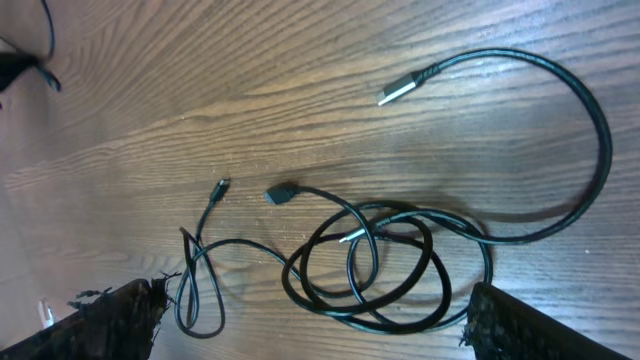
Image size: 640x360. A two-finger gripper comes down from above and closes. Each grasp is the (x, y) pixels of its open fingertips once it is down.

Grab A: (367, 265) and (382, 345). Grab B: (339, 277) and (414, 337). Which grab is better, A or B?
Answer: A

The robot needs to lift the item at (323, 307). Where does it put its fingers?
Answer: [[361, 248], [374, 349]]

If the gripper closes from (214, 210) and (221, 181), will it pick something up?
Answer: No

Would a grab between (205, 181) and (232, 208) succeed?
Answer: Yes

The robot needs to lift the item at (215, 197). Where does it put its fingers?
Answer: [[211, 182], [228, 203]]

